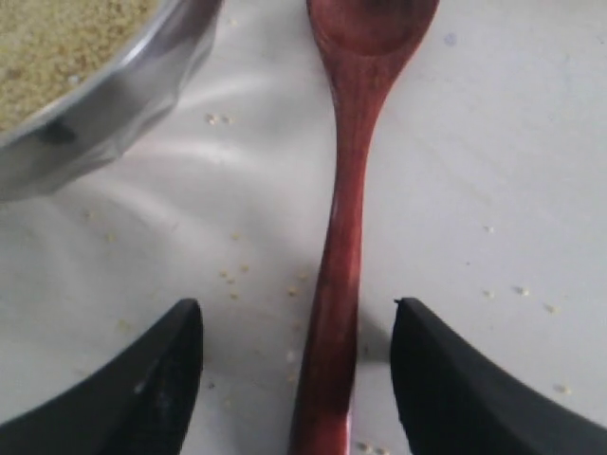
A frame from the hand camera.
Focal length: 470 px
to bring the wooden spoon at pixel 367,38 to the steel bowl at pixel 85,128, closer to camera or farther from camera? Closer
For a robot that picked up the steel bowl at pixel 85,128, which way would it carry it to reach the wooden spoon at pixel 367,38, left or right in the frame? Right
Considering only down and up in the image, which one brings the gripper closer to the steel bowl at pixel 85,128? Up
To get the steel bowl at pixel 85,128 onto the wooden spoon at pixel 367,38, is the required image direction down or up? Up
